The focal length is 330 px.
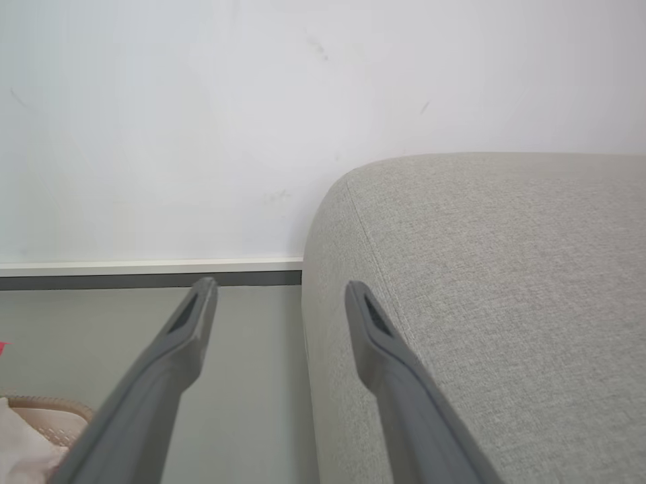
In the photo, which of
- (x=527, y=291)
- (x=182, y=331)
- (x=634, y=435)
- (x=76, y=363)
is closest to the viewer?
(x=182, y=331)

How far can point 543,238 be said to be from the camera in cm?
25.1

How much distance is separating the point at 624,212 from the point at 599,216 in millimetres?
23

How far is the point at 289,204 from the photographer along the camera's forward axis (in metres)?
0.587

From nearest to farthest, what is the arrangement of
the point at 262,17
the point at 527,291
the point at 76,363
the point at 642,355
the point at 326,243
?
the point at 642,355 → the point at 527,291 → the point at 326,243 → the point at 262,17 → the point at 76,363

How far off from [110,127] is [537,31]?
2.035ft

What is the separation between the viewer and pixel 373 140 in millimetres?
541

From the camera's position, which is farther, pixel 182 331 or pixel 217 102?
pixel 217 102

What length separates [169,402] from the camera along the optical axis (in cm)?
6.8

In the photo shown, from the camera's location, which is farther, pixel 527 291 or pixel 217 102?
pixel 217 102

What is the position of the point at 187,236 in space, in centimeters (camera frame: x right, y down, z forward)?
(-25.8, -1.1, 59.7)

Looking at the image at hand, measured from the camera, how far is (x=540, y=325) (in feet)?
0.642

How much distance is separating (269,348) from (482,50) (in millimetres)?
559

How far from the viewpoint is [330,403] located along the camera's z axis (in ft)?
0.830

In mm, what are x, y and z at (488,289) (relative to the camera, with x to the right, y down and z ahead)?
(106, 31, 221)

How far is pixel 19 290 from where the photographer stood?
1.961 ft

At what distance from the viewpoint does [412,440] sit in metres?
0.061

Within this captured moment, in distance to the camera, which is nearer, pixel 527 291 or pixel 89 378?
pixel 527 291

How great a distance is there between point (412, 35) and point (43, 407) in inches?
25.05

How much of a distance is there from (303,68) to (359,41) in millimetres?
81

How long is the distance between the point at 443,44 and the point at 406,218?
31.9 cm

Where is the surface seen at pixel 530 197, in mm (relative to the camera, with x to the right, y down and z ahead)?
(175, -38, 298)

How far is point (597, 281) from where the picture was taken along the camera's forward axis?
0.709 feet
